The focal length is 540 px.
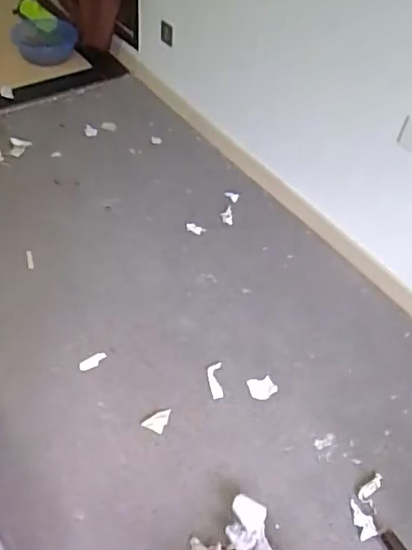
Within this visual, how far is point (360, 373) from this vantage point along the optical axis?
5.416 feet

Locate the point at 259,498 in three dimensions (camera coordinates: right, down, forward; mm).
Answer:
(136, 567, 1364)

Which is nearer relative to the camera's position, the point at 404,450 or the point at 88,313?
the point at 404,450

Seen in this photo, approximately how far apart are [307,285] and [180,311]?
47.0 centimetres

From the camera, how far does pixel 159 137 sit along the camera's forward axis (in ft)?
7.488

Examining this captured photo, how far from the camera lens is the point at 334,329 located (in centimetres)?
174.7

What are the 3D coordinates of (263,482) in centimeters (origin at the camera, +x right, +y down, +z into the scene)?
(14.9, 53.6, 138.4)

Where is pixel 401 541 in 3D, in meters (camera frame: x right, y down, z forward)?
(0.478, 0.650, 1.318)

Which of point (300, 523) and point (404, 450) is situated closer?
point (300, 523)

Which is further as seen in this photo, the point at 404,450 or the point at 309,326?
the point at 309,326

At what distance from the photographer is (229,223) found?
6.643 ft

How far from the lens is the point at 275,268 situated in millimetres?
1921

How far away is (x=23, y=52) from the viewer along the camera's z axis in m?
2.508

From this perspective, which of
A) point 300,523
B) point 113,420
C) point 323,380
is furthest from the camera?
point 323,380

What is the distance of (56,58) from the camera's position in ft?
8.279

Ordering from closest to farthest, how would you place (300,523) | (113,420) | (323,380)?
(300,523), (113,420), (323,380)

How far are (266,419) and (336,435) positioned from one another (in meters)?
0.199

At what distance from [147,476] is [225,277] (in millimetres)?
745

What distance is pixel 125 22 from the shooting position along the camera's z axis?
2.344 metres

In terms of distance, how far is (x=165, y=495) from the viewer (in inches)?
52.58

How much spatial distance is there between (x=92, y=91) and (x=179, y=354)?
143.7 cm

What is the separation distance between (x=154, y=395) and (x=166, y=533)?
1.230 ft

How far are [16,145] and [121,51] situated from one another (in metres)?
0.657
